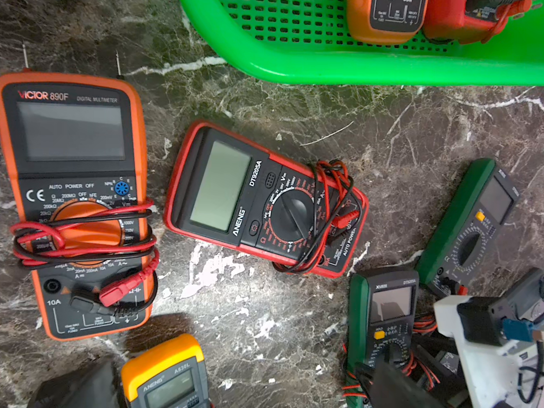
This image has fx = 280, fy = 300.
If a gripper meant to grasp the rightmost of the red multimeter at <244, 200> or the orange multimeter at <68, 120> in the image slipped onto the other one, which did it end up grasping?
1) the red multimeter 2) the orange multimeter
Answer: 2) the orange multimeter
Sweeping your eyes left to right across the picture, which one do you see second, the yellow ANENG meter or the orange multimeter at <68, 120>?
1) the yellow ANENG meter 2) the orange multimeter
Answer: 1) the yellow ANENG meter
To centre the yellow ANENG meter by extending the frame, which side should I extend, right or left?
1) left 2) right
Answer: 1) left
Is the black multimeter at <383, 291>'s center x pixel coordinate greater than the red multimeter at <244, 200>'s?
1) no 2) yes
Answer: 2) yes
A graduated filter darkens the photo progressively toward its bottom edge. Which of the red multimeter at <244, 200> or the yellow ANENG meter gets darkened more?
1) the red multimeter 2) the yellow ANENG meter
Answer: 2) the yellow ANENG meter
